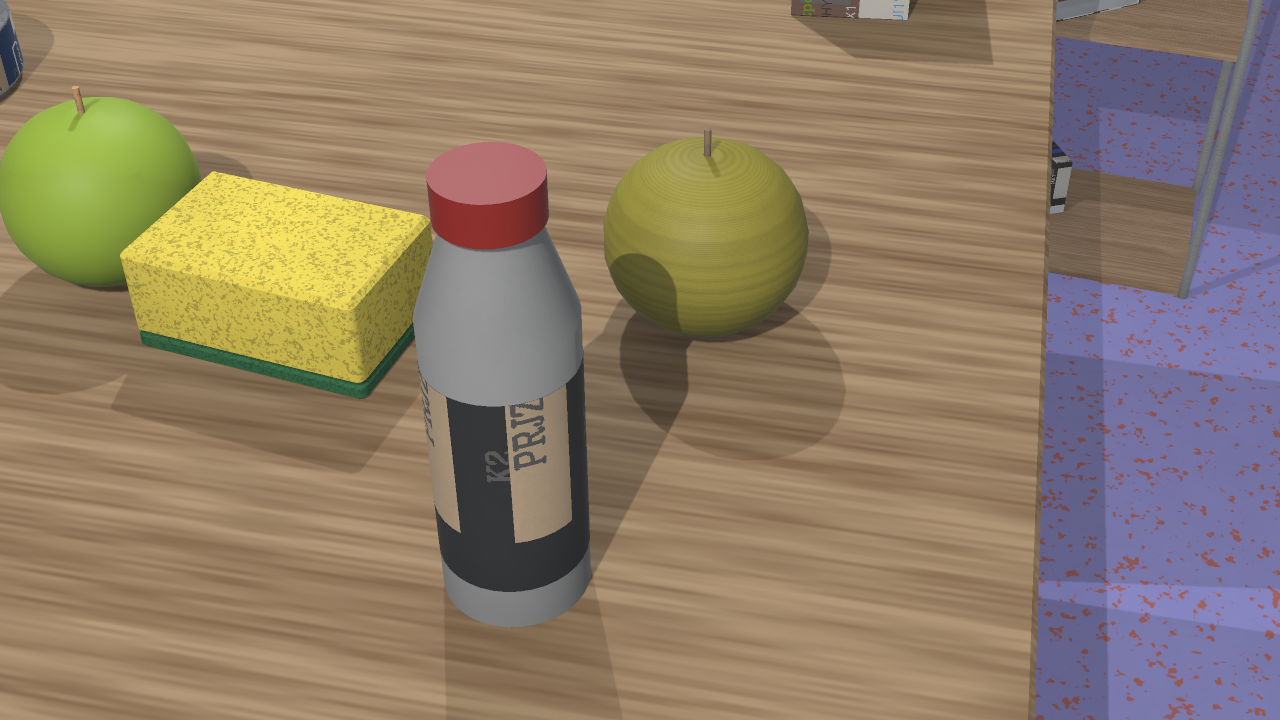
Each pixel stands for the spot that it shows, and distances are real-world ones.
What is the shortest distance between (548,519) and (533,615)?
37 mm

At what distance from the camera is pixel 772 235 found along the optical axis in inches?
20.95

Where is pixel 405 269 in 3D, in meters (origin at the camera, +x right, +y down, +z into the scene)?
(-0.082, -0.032, 0.550)

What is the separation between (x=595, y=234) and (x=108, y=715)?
273mm

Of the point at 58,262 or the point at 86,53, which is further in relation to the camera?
the point at 86,53

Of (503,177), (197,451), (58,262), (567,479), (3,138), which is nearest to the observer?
(503,177)

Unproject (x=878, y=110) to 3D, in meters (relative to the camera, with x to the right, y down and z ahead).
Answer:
(0.107, -0.111, 0.701)

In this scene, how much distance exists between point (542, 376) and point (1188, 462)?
1365 mm

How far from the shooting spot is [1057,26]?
68.02 inches

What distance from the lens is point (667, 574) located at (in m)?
0.477

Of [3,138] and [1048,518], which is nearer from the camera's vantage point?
[3,138]

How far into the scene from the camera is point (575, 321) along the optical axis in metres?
0.412

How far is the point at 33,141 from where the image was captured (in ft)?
1.838

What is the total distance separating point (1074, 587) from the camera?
1.493m

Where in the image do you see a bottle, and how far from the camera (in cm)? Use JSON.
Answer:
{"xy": [503, 390], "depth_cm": 40.5}

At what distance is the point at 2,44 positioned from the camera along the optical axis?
0.704m

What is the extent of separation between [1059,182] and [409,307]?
1543 mm

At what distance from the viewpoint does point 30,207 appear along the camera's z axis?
0.556 m
